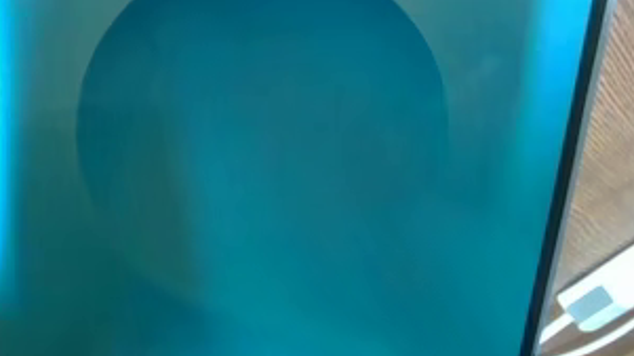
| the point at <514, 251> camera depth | 8.2 centimetres |
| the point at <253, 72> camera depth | 7.0 centimetres |
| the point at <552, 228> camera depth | 8.3 centimetres |
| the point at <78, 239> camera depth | 7.2 centimetres |
